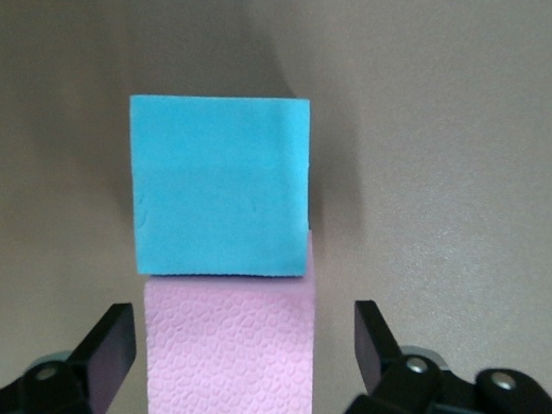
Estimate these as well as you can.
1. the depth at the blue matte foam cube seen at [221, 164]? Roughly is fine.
approximately 13 centimetres
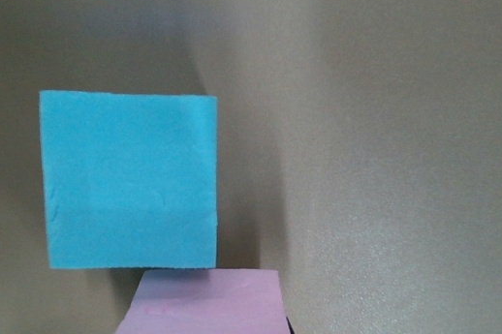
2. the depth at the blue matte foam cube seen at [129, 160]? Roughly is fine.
approximately 12 centimetres
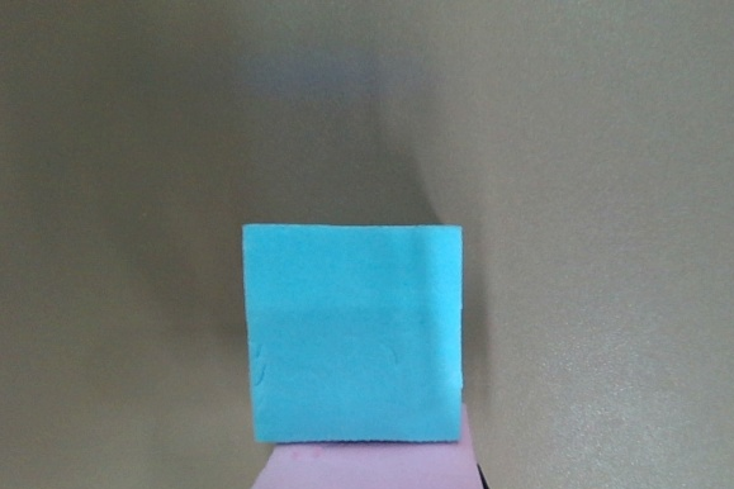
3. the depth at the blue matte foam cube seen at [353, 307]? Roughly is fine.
approximately 13 centimetres
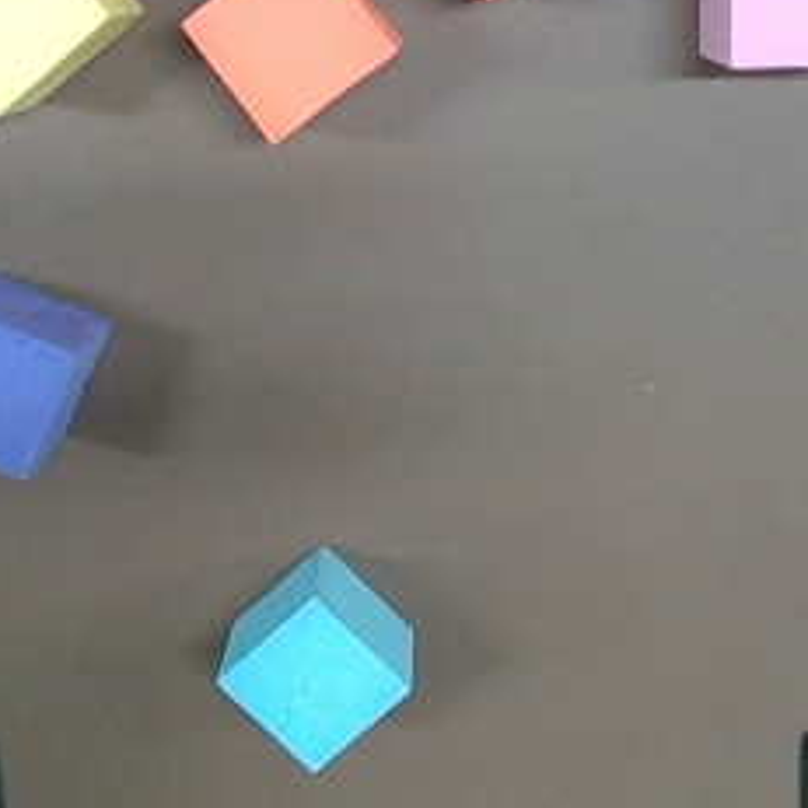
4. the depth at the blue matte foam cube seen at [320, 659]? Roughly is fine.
approximately 58 centimetres
